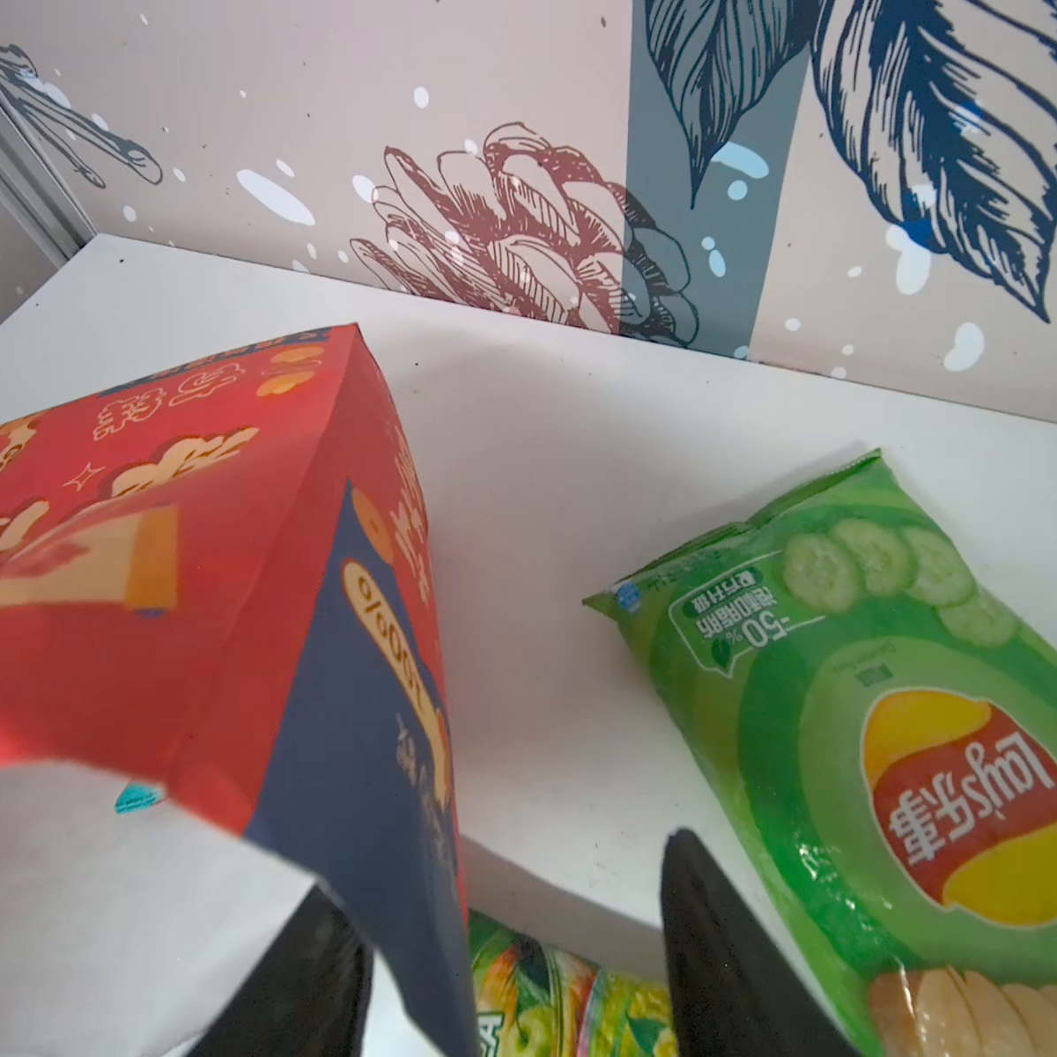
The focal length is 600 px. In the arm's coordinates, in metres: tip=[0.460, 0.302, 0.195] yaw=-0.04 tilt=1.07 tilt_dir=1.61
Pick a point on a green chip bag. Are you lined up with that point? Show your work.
Green chip bag: at (1024, 905)
Where the gripper would land if lowered straight down: (578, 915)
Offset right in the image: about 0.145 m
Offset up in the image: about -0.002 m
Image right, in the arm's axes = (cos(yaw), sin(yaw)) = (cos(-0.04), sin(-0.04)) = (0.999, -0.040)
Image up, in the arm's axes = (-sin(yaw), cos(yaw)) = (0.040, 0.999)
Move = offset right * image right + offset up * image up = 0.145 * (0.999, -0.040) + (-0.002) * (0.040, 0.999) = (0.145, -0.008) m
New position = tip + move = (0.460, 0.302) + (0.145, -0.008) = (0.605, 0.294) m
Distance to move = sqrt(0.145^2 + (-0.008)^2) = 0.145 m
Lined up (within 0.02 m)? 0.145 >= 0.02, so no
